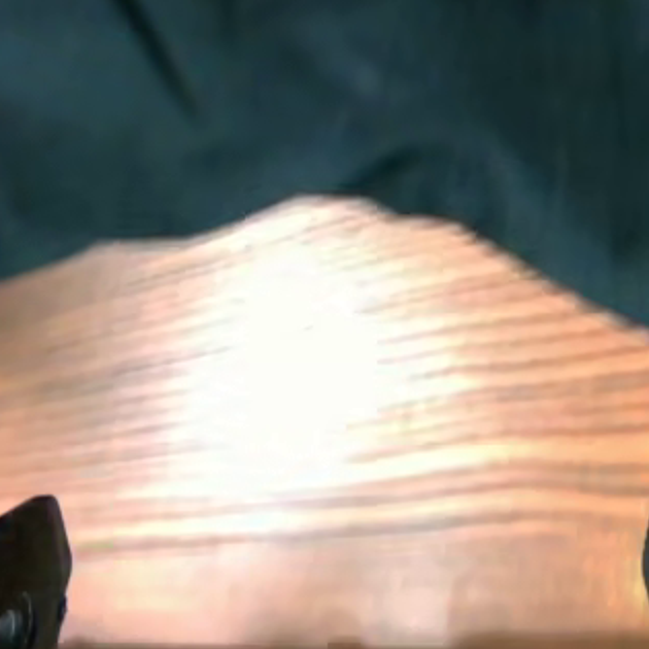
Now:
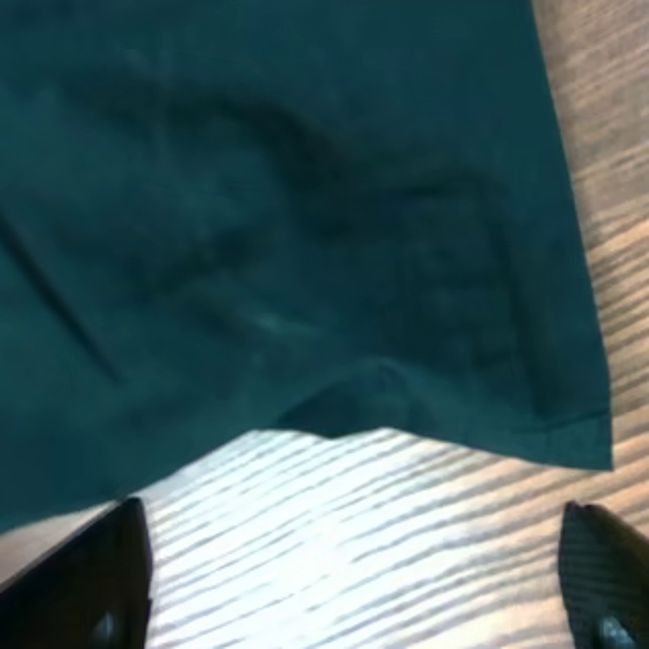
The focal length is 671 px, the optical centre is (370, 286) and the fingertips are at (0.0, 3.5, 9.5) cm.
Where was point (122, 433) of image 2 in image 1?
[191, 169]
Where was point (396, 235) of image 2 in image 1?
[517, 19]
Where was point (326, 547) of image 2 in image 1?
[348, 345]
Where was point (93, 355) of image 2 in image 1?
[172, 83]
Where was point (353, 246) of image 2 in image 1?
[472, 15]
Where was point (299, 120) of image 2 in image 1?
out of view
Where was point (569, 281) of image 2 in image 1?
out of view
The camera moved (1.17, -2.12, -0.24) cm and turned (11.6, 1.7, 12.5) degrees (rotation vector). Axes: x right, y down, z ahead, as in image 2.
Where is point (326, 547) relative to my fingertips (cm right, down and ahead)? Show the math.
Same point in image 1: (348, 345)
Lens distortion: small
Without the rotation = (348, 345) rotated by (-11.6, -1.7, -12.5) degrees = (356, 491)
Shift in y = 491 - 547 = -56 px
Pixels from centre = 491 - 286 = 205 px
Depth = (focal length * move down - pixels from centre * move ahead) / shift = (671 * (-2.12) - 205 * (-0.24)) / (-56) = (-1422.52 - (-49.2)) / (-56) = -1373.32 / (-56) = 24.5 cm
Right of the camera = (x - centre x) * depth / focal length = (326 - 370) * 24.5 / 671 = -1.6 cm
Down from the camera = (y - centre y) * depth / focal length = (547 - 286) * 24.5 / 671 = 9.5 cm
From the fingertips = (right, down, depth) - fingertips = (-1.6, 9.5, 24.5) - (0.0, 3.5, 9.5) = (-1.6, 6.0, 15.0) cm
Between the fingers? no
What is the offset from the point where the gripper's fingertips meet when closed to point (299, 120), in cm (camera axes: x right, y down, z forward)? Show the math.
Same point in image 1: out of view, so can't triangulate
Estimated depth ~ 18.6 cm
Right of the camera = (x - centre x) * depth / focal length = (299 - 370) * 18.6 / 671 = -2.0 cm
Down from the camera = (y - centre y) * depth / focal length = (120 - 286) * 18.6 / 671 = -4.6 cm
From the fingertips = (right, down, depth) - fingertips = (-2.0, -4.6, 18.6) - (0.0, 3.5, 9.5) = (-2.0, -8.1, 9.1) cm
Between the fingers? no
